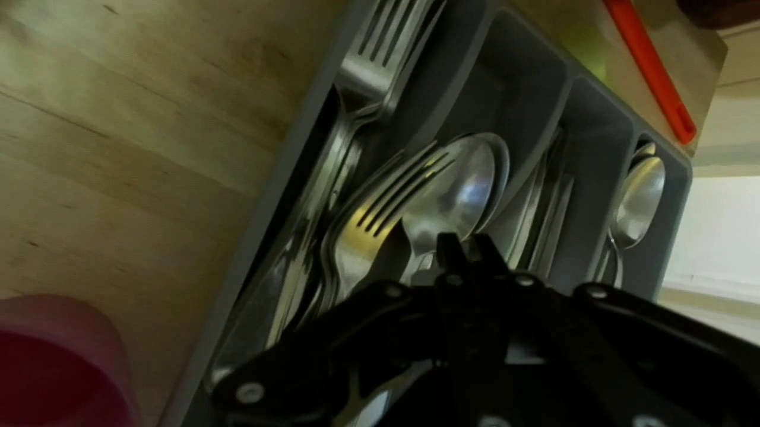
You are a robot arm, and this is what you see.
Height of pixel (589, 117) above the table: 0.025 meters.
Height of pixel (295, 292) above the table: 0.021 meters.
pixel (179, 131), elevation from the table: 0.000 meters.
